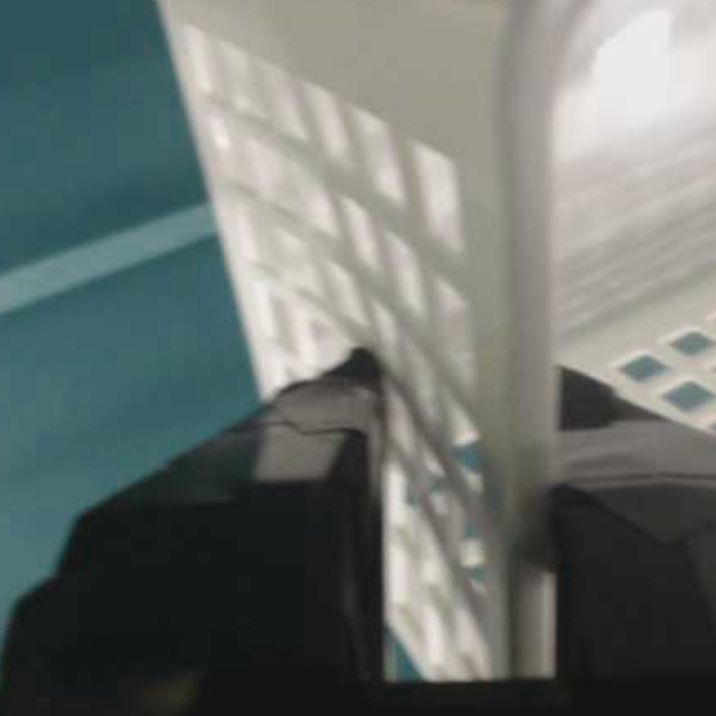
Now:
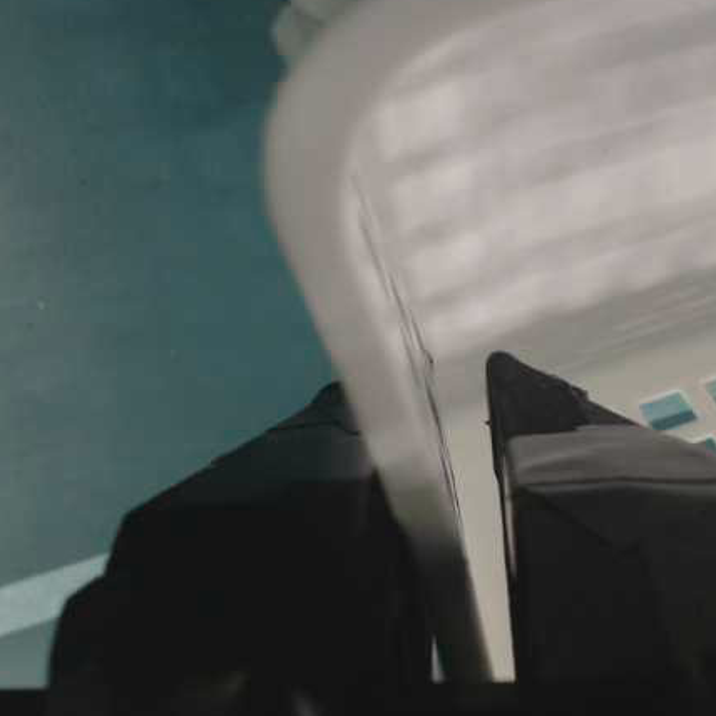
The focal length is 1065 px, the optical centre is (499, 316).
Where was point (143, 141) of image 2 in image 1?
out of view
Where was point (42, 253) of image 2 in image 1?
out of view
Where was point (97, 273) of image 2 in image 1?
out of view
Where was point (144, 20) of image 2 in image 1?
out of view
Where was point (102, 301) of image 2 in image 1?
out of view
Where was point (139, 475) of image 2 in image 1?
out of view
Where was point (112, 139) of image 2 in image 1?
out of view
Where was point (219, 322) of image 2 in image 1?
out of view
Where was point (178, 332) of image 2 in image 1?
out of view
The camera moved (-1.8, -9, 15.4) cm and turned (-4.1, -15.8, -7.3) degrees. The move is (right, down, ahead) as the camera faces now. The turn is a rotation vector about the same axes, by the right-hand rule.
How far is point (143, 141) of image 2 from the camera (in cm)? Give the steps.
Same point in image 1: out of view, so can't triangulate
Depth by eye ≈ 19.9 cm
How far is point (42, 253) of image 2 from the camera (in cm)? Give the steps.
Same point in image 1: out of view, so can't triangulate
Depth by eye ≈ 20.2 cm
